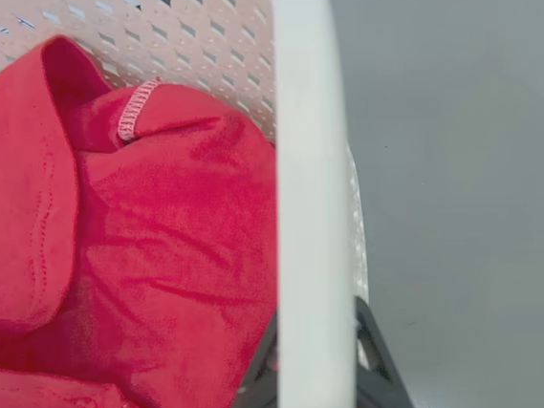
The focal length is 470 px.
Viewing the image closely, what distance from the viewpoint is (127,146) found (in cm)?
16.7

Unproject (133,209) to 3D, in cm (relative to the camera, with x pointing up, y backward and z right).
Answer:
(-0.3, -17.3, -5.0)

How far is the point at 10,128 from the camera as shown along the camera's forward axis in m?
0.17

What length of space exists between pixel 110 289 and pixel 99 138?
54mm

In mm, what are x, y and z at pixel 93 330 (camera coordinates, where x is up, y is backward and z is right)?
(-46, -171, -65)

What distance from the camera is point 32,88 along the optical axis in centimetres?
16.3

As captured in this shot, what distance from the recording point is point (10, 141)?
0.17m

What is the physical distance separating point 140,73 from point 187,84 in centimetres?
1.7

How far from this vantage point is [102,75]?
0.571 feet

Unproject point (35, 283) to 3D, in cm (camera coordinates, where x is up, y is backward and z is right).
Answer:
(-2.7, -16.2, -8.0)

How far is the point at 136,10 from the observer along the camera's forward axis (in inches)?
5.91

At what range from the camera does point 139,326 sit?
0.17m

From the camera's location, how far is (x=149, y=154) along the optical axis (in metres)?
0.17

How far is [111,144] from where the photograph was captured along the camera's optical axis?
17.0cm
